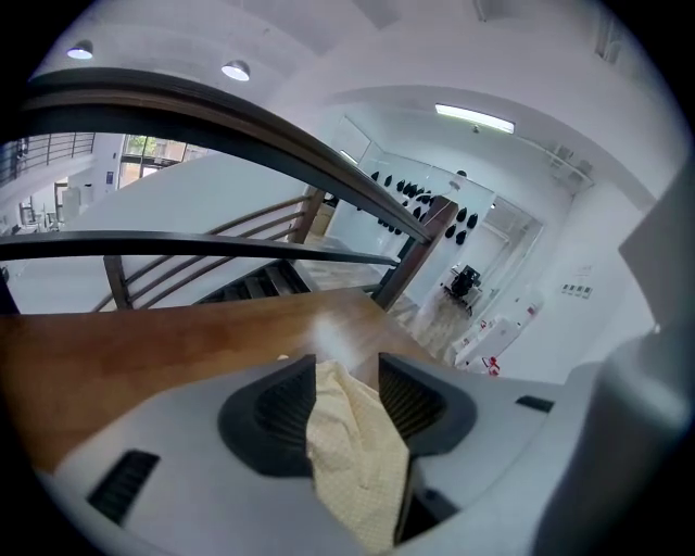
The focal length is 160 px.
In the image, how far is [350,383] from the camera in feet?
0.636

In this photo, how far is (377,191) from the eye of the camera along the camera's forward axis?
374mm

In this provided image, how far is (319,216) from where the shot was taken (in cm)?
335.3

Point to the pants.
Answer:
(353, 457)

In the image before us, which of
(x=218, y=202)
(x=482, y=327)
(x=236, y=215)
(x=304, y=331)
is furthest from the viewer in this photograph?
(x=482, y=327)

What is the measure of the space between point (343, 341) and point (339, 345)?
0.049 ft

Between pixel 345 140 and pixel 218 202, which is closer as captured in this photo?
pixel 218 202

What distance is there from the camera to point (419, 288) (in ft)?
9.130

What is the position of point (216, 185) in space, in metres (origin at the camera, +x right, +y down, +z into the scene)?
(-1.131, -0.789, 1.069)

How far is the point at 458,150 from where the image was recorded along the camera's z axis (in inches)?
82.40

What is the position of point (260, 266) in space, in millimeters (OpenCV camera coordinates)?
(-1061, -123, 1823)

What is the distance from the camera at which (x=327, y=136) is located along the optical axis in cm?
216.3

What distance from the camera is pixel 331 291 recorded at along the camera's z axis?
407mm

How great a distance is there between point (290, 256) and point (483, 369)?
1727 millimetres

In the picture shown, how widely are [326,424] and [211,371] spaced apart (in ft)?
0.458

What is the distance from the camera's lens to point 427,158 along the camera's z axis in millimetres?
2472

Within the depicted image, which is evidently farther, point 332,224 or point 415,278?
point 332,224

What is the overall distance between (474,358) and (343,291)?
1.838 metres
